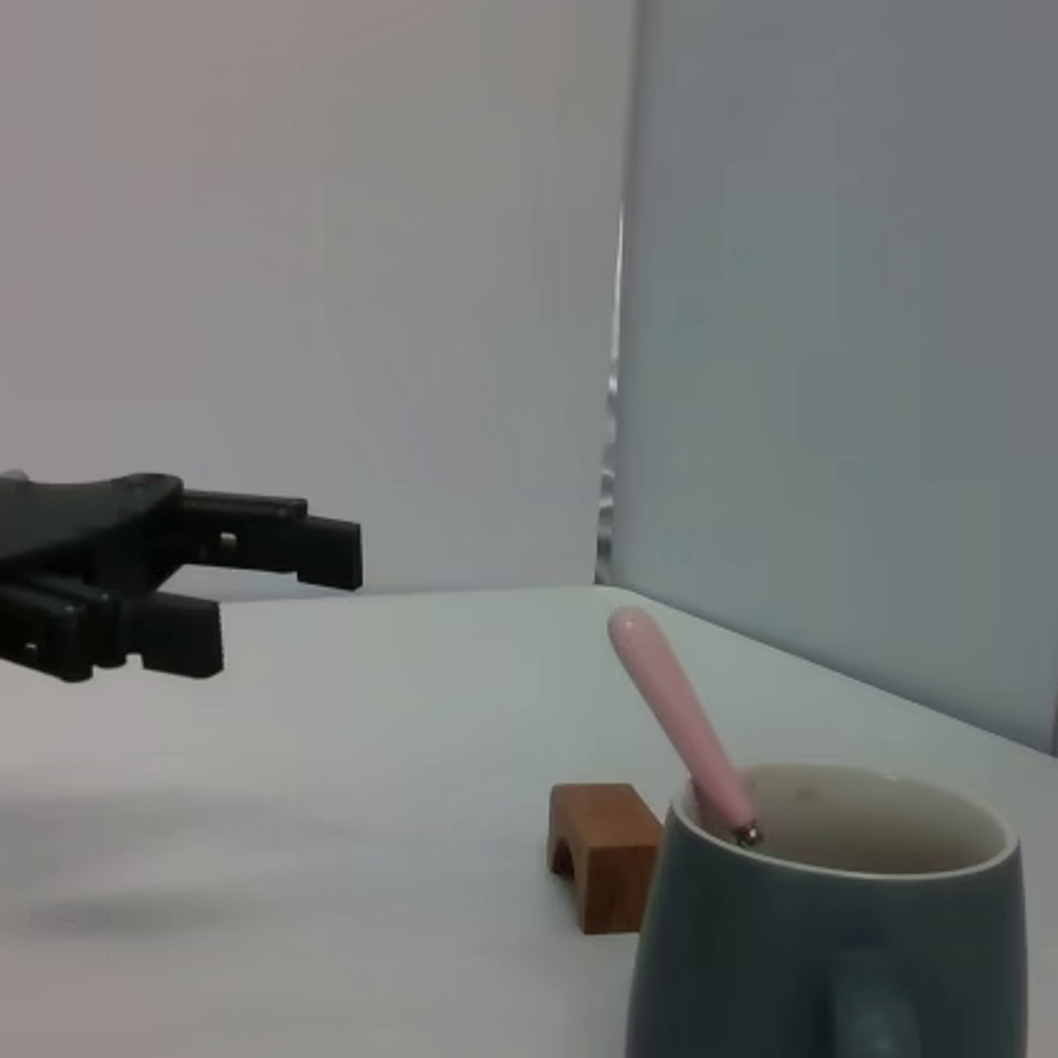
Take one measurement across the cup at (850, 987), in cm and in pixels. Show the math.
True span ≈ 8.8 cm
Edges: (633, 987), (1023, 987)
Apparent span = 1023 - 633 = 390 px
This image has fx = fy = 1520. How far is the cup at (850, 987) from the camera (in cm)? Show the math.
Distance from the camera = focal length · true span / apparent span = 1520 · 8.8 / 390 = 34.3 cm
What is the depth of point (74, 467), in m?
0.858
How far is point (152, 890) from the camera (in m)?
0.497
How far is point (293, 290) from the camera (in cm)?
89.8
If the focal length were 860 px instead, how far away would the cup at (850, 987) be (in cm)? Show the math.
Distance from the camera = focal length · true span / apparent span = 860 · 8.8 / 390 = 19.4 cm
